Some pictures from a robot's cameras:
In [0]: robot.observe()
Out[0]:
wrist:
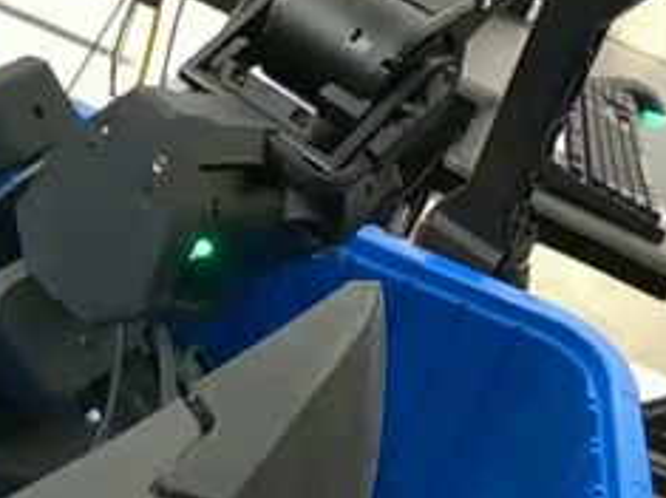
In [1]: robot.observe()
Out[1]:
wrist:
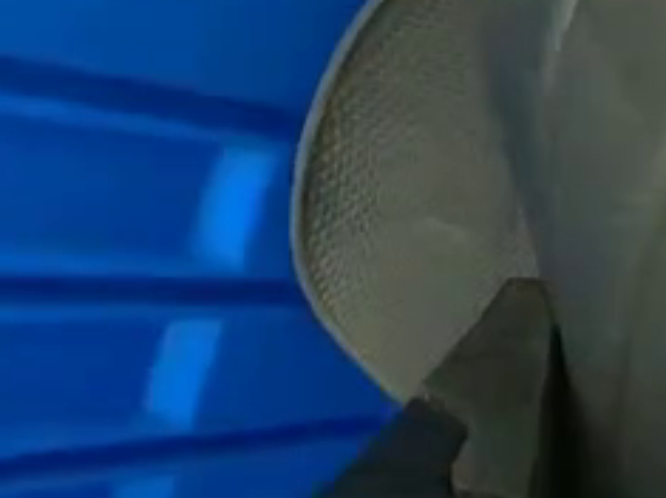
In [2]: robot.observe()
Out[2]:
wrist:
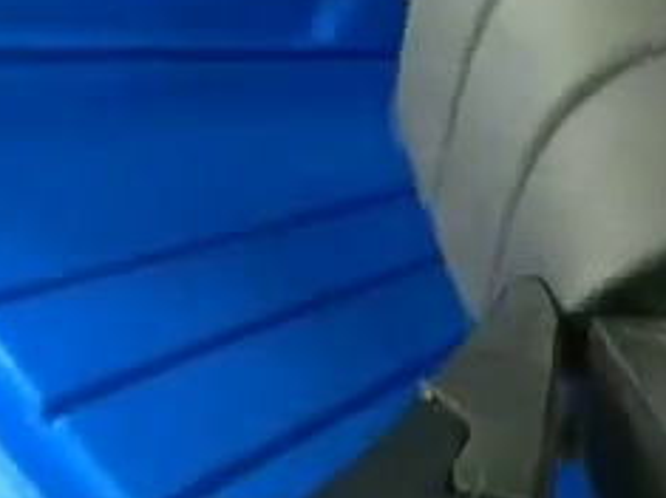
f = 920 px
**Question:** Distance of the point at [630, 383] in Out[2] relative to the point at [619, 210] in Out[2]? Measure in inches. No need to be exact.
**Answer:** Approx. 1 inch.

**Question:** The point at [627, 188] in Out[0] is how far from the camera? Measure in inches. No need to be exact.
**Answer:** Approx. 39 inches.

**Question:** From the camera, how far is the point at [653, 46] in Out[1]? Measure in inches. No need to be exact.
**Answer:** Approx. 3 inches.

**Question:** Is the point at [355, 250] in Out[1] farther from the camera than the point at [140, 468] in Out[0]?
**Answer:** Yes.

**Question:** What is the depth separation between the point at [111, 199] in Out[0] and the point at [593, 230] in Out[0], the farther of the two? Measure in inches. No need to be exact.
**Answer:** Approx. 25 inches.

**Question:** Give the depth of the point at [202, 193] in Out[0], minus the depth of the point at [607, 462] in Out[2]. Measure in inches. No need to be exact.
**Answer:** 9 inches.

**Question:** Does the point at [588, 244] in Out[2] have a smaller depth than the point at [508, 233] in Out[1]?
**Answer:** Yes.

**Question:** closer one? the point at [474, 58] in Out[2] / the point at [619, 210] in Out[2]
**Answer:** The point at [619, 210] in Out[2].

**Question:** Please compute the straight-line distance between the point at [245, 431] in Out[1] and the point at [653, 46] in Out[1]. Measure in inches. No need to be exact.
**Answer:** Approx. 5 inches.

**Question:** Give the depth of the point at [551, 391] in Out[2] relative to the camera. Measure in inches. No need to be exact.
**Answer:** Approx. 3 inches.

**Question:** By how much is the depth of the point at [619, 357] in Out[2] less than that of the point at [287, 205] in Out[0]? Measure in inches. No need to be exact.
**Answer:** 10 inches.

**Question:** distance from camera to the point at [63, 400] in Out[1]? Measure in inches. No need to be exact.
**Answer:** Approx. 6 inches.

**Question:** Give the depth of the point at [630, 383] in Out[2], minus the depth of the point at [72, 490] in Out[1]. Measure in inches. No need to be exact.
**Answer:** -4 inches.

